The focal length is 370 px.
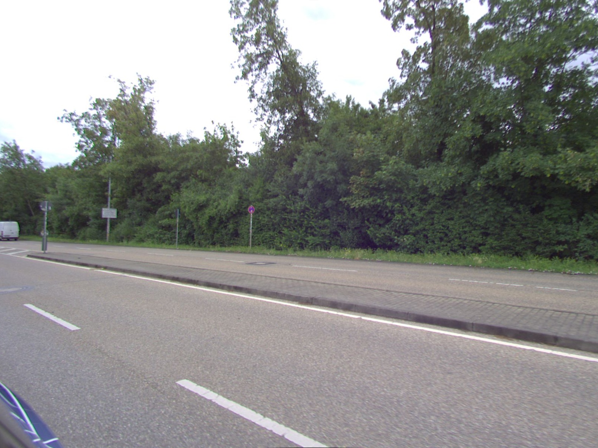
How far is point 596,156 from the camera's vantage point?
10836mm

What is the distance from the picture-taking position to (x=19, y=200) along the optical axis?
6356 centimetres

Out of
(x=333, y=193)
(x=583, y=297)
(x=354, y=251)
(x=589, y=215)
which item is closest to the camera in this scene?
(x=583, y=297)

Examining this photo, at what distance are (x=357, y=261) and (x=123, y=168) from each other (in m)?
25.7

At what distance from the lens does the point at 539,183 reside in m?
13.2

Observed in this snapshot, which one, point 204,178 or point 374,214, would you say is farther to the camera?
point 204,178

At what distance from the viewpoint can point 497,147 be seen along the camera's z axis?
14.8 metres

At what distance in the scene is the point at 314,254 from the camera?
63.2ft

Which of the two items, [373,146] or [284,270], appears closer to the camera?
[284,270]

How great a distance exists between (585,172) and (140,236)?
32.0 metres

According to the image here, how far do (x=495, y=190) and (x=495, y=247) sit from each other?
2136 mm

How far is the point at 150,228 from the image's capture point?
107 feet

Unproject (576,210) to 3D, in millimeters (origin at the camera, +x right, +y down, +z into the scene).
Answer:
(9780, -476, 12684)

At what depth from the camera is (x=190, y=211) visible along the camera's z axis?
27051 millimetres

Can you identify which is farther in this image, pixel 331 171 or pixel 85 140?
pixel 85 140

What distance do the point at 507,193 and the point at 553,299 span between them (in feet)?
30.6

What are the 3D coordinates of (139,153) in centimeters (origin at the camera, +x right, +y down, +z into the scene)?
(-1453, -631, 3490)

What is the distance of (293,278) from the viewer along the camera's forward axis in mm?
10867

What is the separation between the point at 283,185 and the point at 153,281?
12.2 metres

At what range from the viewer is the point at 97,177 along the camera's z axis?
39450 mm

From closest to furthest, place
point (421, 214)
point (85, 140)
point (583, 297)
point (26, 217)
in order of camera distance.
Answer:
point (583, 297) < point (421, 214) < point (85, 140) < point (26, 217)

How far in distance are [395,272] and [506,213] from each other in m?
5.47

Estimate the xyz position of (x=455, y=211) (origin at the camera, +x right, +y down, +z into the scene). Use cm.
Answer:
(648, -52, 1512)
